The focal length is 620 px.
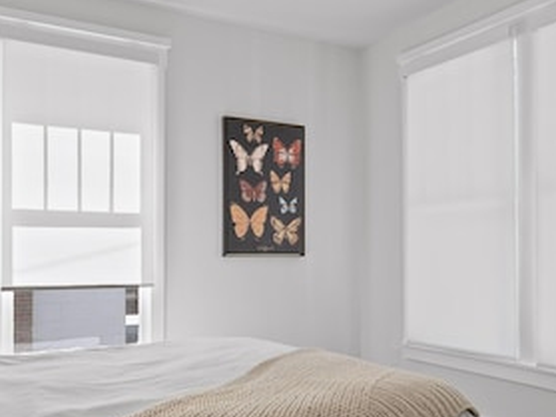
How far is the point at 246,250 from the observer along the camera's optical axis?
4098 millimetres

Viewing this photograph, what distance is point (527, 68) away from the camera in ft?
11.1

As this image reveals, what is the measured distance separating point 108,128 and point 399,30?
2.07 meters

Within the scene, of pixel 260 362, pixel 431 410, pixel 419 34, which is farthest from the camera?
pixel 419 34

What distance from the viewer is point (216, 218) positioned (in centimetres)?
404

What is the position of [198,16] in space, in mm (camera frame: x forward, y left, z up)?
(4066, 505, 1202)

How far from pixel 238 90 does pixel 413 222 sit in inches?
57.3

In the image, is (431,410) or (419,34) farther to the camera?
(419,34)

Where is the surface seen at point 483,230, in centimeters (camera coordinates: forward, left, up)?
(362, -120, -14)

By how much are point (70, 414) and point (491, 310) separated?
2625 mm

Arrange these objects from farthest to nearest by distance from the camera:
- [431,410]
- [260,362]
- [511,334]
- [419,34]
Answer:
[419,34] > [511,334] > [260,362] > [431,410]

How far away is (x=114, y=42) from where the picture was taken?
3758 millimetres

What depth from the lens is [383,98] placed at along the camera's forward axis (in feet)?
14.7

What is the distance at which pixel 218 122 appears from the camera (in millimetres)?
4091

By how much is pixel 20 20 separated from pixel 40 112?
0.49 meters

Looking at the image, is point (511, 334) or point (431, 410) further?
point (511, 334)

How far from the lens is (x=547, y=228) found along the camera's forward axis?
3251 millimetres

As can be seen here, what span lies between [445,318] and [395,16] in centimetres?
197

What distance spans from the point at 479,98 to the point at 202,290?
204 centimetres

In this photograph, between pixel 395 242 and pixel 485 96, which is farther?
pixel 395 242

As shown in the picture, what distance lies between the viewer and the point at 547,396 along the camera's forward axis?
10.5 feet

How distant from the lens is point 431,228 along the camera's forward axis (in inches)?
157

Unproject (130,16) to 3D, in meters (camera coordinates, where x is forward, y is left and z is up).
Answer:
(3.85, 0.88, 1.14)
